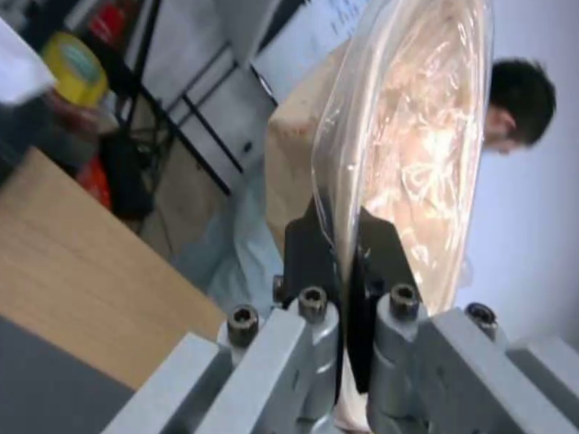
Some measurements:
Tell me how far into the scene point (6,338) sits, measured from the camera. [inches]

16.9 inches

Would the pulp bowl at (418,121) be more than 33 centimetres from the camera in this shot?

no

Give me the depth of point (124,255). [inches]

25.9 inches

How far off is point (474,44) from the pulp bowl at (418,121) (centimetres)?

3.9 centimetres

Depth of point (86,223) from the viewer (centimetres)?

61.7 centimetres

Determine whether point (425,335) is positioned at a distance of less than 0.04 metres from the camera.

no

